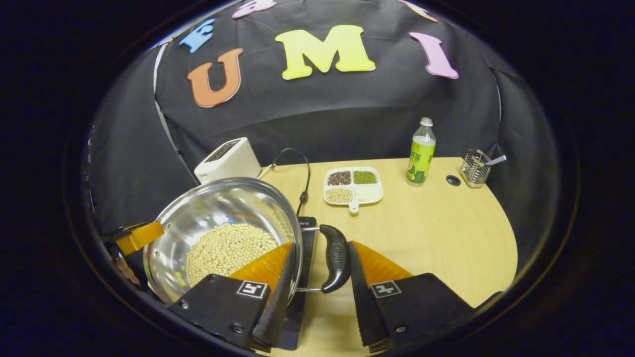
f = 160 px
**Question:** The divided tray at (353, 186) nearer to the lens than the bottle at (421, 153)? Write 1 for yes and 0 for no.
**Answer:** 0

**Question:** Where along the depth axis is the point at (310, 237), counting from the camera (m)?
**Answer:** about 0.299 metres

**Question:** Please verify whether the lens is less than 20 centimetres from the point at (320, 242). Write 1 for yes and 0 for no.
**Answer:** 0

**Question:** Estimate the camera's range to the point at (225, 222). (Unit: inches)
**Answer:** about 9.0 inches

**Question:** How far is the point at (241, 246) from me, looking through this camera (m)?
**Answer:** about 0.191 metres

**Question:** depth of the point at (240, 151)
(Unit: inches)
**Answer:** about 17.4 inches

